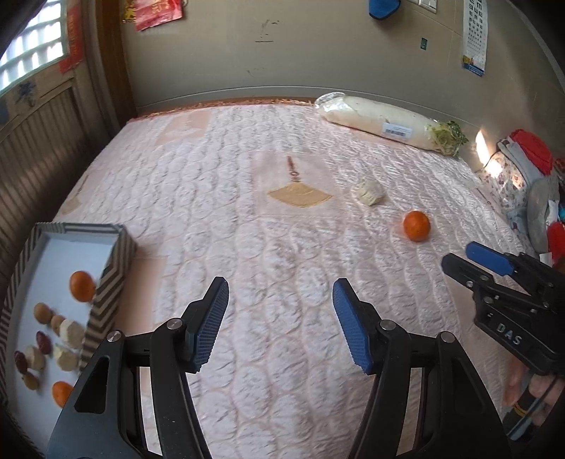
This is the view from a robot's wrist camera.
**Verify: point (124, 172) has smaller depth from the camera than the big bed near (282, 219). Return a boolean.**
false

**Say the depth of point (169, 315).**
about 16.2 centimeters

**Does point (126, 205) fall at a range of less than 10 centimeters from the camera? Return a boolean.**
false

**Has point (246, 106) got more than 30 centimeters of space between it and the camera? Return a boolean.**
true

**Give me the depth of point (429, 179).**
about 29.8 centimeters

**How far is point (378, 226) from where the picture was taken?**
about 23.1 centimeters

